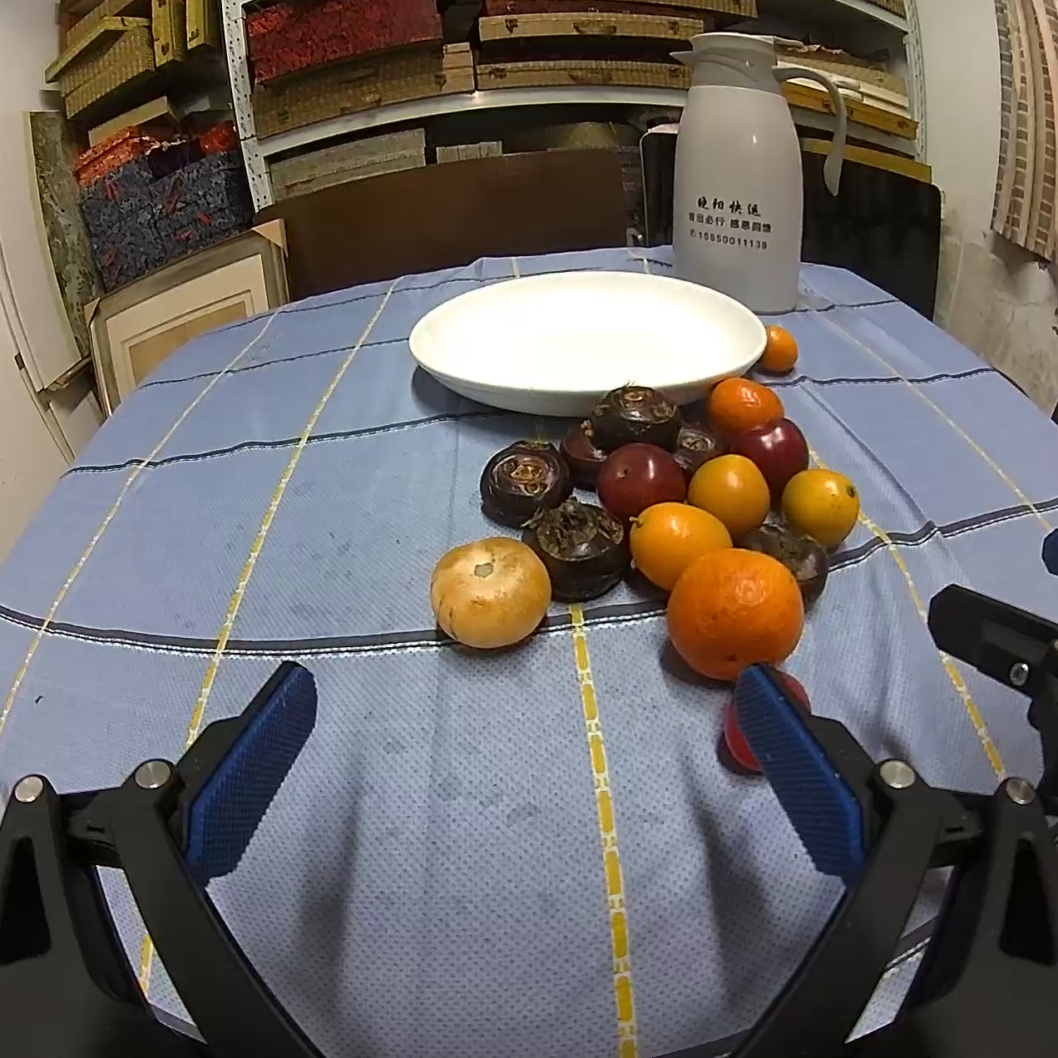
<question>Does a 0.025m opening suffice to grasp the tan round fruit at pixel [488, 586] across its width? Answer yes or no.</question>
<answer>no</answer>
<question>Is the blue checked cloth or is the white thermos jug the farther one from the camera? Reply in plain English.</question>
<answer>Looks like the white thermos jug.</answer>
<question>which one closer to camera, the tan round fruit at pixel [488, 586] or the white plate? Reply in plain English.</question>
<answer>the tan round fruit</answer>
